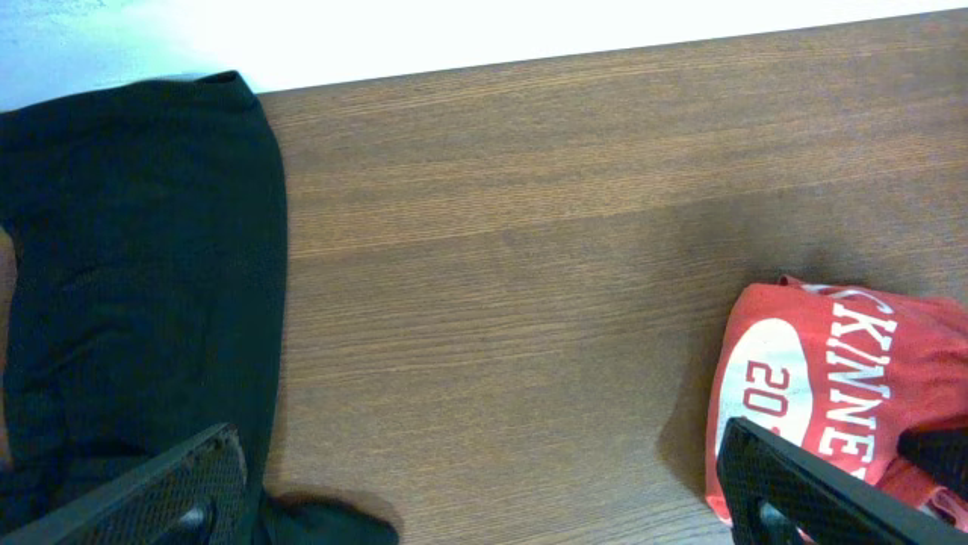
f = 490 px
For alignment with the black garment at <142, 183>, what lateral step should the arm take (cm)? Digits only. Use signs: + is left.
28

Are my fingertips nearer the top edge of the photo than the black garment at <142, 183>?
no

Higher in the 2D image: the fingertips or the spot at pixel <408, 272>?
the spot at pixel <408, 272>

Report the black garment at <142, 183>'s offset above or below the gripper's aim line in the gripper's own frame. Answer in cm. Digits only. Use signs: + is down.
4

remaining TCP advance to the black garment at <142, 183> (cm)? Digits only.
31

